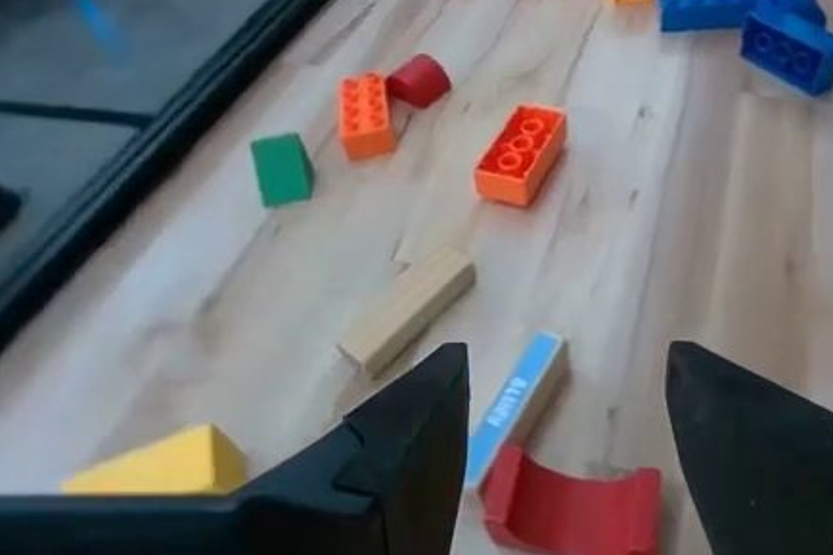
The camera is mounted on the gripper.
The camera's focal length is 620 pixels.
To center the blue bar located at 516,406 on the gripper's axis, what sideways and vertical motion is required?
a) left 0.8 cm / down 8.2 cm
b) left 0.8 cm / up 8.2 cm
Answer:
a)
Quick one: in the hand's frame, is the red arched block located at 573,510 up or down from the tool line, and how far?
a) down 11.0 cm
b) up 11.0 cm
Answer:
a)
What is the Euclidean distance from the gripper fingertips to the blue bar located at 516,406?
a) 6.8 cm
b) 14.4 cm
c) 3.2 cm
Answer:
b)
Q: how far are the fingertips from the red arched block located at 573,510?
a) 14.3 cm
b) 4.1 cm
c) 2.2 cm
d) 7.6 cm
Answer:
a)
